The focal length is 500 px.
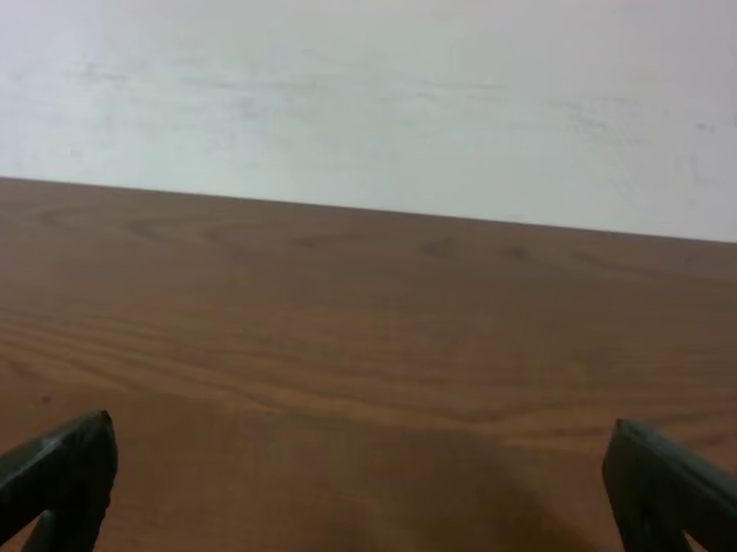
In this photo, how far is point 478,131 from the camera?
0.56 metres

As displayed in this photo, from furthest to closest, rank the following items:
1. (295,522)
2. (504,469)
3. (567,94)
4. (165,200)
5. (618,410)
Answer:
1. (165,200)
2. (567,94)
3. (618,410)
4. (504,469)
5. (295,522)

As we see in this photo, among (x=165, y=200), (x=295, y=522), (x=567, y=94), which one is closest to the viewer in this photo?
(x=295, y=522)

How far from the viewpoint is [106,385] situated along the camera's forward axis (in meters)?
0.34

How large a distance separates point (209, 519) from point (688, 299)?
1.488 ft

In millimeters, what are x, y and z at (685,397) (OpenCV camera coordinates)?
(226, 87, 356)

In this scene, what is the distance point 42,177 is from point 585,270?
69.4 cm

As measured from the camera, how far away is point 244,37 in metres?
0.54

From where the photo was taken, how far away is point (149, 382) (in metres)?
0.34

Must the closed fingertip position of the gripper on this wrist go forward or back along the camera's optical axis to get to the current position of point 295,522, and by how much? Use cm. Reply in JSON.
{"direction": "forward", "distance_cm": 16.5}

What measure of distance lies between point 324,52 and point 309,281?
0.26 meters

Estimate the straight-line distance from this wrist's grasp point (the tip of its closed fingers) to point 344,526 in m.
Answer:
0.19

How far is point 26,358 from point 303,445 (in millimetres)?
220

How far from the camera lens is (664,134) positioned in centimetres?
53.5

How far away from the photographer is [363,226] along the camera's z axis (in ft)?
1.90

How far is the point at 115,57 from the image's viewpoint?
57.1cm

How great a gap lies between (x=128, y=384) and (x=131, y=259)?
0.18 meters

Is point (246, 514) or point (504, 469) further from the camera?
point (504, 469)

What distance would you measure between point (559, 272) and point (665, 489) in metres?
0.45

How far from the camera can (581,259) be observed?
53.1 centimetres

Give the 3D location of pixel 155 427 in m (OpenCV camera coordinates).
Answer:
(-0.133, 0.095, 0.310)

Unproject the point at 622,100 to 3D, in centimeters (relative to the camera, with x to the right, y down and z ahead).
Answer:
(26.7, -18.5, 52.4)

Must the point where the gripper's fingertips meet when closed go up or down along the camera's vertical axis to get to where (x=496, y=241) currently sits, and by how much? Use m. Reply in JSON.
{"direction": "up", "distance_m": 0.073}

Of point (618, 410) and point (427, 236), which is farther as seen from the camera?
point (427, 236)

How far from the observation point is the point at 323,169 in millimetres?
604

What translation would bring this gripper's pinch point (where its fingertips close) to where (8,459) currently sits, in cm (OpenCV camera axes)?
(-5.2, -0.7, -2.3)

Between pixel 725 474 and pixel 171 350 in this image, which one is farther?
pixel 171 350
